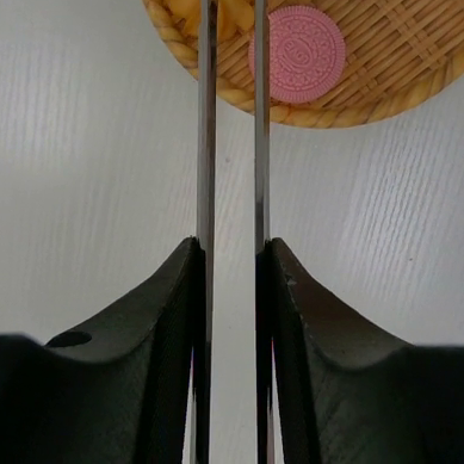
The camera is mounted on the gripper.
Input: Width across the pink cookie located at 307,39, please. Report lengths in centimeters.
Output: 3.4 cm
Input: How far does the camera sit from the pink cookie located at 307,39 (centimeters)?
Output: 21.2 cm
